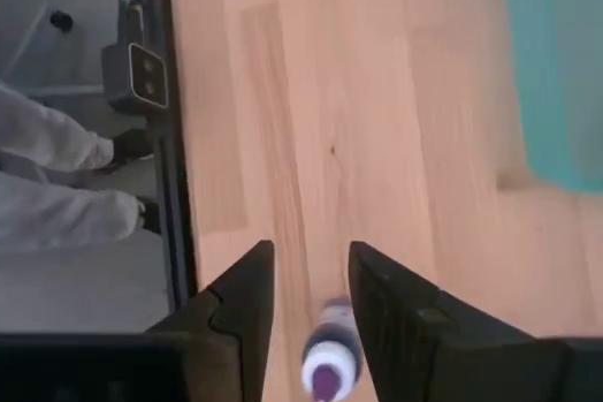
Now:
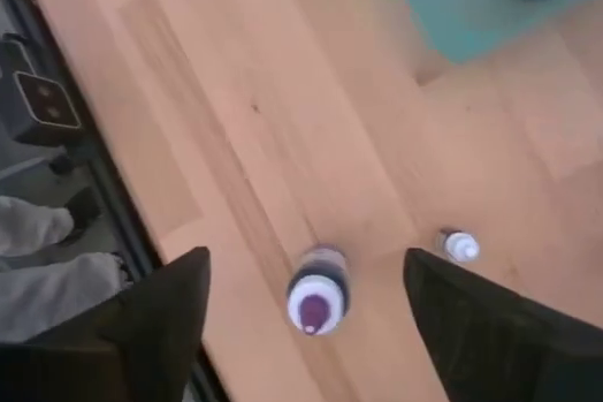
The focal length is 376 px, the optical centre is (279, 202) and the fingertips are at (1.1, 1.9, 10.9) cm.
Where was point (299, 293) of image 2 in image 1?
[318, 358]
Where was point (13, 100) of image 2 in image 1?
[119, 67]
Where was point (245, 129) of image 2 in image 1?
[316, 166]
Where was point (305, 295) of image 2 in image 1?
[323, 364]
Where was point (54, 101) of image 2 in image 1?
[153, 78]
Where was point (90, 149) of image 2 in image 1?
[167, 128]
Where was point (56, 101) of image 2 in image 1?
[155, 78]
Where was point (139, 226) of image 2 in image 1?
[186, 211]
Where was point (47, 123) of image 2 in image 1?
[141, 98]
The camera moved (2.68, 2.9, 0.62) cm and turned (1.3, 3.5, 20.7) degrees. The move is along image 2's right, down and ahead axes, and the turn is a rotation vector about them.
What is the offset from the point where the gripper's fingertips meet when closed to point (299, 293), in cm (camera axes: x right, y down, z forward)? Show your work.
In image 1: (318, 358)
Lens distortion: small
Corrected for the turn = (318, 358) rotated by (-1.3, -3.5, -20.7) degrees = (350, 347)
Disparity in y = 347 - 293 = 54 px
Pixels from centre = 347 - 202 = 145 px
Depth = (focal length · move down - pixels from centre · move ahead) / disparity = (376 · 2.9 - 145 · 0.62) / 54 = (1090.4 - 89.9) / 54 = 1000.5 / 54 = 18.5 cm
Right of the camera = (x - centre x) · depth / focal length = (299 - 279) · 18.5 / 376 = 1.0 cm
Down from the camera = (y - centre y) · depth / focal length = (293 - 202) · 18.5 / 376 = 4.5 cm
Offset = (right, down, depth) - fingertips = (1.0, 4.5, 18.5) - (1.1, 1.9, 10.9) = (-0.1, 2.6, 7.6) cm
Would closing now pinch that exact spot? no
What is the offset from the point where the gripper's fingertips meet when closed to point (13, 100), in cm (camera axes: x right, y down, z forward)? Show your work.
In image 1: (119, 67)
Lens distortion: small
Corrected for the turn = (119, 67) rotated by (-1.3, -3.5, -20.7) degrees = (55, 143)
Disparity in y = 143 - 100 = 43 px
Pixels from centre = 143 - 202 = -59 px
Depth = (focal length · move down - pixels from centre · move ahead) / disparity = (376 · 2.9 - (-59) · 0.62) / 43 = (1090.4 - (-36.58)) / 43 = 1126.98 / 43 = 26.2 cm
Right of the camera ≈ -18.8 cm
Down from the camera ≈ -7.2 cm
Offset = (right, down, depth) - fingertips = (-18.8, -7.2, 26.2) - (1.1, 1.9, 10.9) = (-19.9, -9.1, 15.3) cm
Would closing now pinch that exact spot? no
